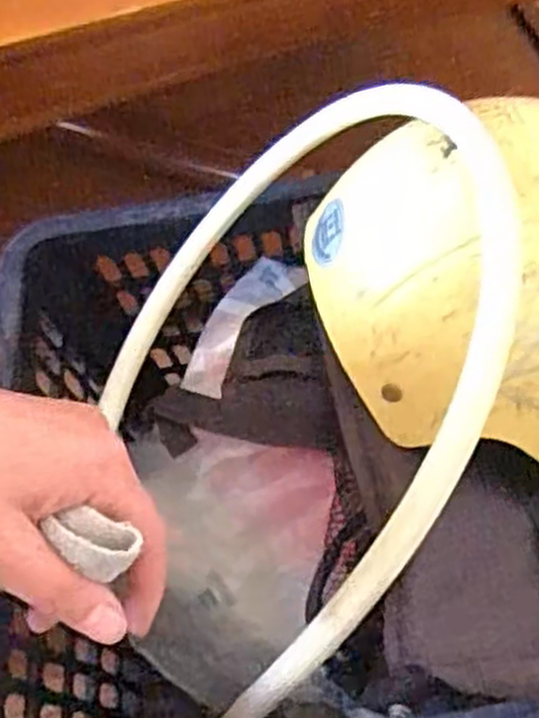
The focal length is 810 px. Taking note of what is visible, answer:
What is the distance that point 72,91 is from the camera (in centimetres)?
55.2

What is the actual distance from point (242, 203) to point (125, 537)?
27.4 centimetres

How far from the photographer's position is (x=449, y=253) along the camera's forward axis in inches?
14.62

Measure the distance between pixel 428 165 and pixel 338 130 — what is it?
0.346 feet

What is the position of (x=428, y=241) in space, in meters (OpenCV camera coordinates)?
(0.077, -0.058, 0.379)

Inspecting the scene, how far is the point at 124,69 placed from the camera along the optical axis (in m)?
0.543

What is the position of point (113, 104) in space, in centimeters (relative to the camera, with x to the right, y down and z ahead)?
(-10.8, -18.2, 56.9)

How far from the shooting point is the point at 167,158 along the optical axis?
61.6 cm

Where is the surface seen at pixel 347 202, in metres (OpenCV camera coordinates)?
(0.043, -0.088, 0.432)

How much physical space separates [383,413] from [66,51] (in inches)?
12.46

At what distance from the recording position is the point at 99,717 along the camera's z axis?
0.590 m

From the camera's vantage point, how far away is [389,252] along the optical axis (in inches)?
15.54

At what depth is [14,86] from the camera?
53.9cm

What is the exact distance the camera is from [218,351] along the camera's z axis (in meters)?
0.529

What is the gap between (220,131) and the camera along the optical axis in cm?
60.6
